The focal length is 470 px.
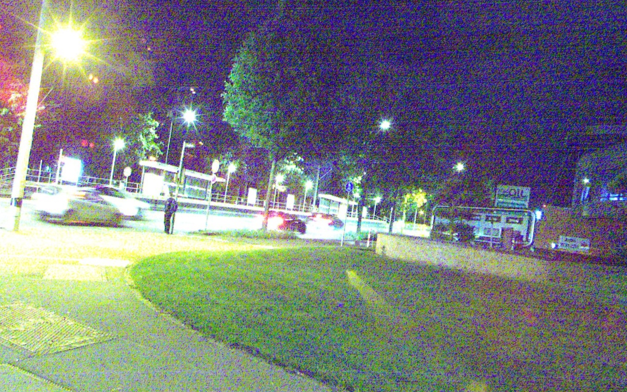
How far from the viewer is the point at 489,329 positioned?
18.1 feet

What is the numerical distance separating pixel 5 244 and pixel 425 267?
8.76 meters

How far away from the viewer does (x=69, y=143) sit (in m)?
67.0

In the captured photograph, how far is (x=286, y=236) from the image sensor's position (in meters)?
24.6

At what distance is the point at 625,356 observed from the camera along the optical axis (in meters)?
5.13

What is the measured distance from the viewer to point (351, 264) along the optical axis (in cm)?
762

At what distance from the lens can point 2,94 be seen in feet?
138

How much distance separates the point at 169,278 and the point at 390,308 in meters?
3.57

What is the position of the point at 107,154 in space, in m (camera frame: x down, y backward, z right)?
(-4.68, -53.27, -24.14)

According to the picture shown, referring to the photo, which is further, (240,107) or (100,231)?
(240,107)

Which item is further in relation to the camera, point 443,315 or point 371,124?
point 371,124

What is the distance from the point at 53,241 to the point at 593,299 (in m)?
11.3

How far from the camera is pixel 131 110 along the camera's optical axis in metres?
53.1

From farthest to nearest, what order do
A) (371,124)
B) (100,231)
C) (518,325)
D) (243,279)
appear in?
(371,124)
(100,231)
(243,279)
(518,325)

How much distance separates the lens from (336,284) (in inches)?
262

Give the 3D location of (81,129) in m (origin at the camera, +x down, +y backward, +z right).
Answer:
(-8.64, -60.95, -31.29)

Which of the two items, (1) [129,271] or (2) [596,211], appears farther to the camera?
(2) [596,211]

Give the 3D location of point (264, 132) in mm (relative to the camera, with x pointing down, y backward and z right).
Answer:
(-3530, -27509, -2886)

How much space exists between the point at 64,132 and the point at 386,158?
49.2 metres

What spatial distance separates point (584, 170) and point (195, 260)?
189 ft

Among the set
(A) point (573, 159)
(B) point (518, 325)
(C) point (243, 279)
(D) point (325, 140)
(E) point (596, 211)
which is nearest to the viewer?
(B) point (518, 325)

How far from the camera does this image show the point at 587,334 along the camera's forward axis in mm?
5583

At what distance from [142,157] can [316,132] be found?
3641cm
